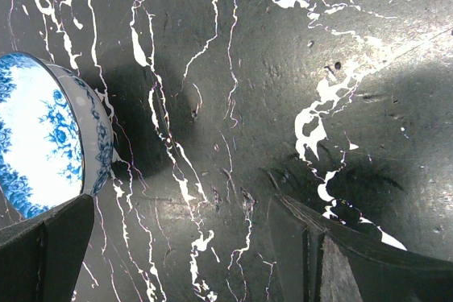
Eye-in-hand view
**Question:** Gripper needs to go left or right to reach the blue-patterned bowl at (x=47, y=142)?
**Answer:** Left

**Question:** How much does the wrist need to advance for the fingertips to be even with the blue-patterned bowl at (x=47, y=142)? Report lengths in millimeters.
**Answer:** 99mm

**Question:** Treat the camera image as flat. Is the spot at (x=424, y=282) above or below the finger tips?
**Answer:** Below

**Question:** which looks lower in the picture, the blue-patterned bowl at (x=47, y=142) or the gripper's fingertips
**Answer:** The gripper's fingertips

